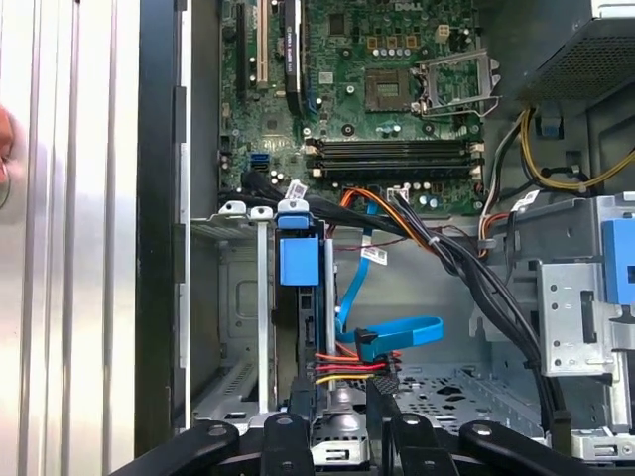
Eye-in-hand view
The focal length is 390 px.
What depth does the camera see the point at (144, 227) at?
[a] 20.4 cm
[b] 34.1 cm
[a] 20.4 cm
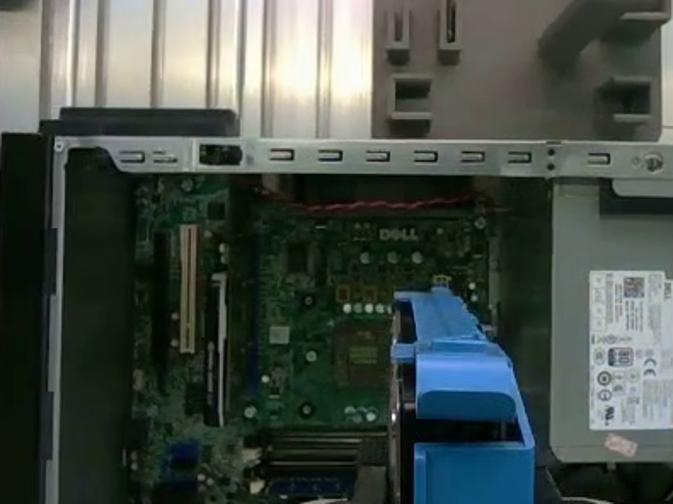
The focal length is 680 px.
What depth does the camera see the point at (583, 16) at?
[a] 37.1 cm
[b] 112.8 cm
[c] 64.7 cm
[a] 37.1 cm
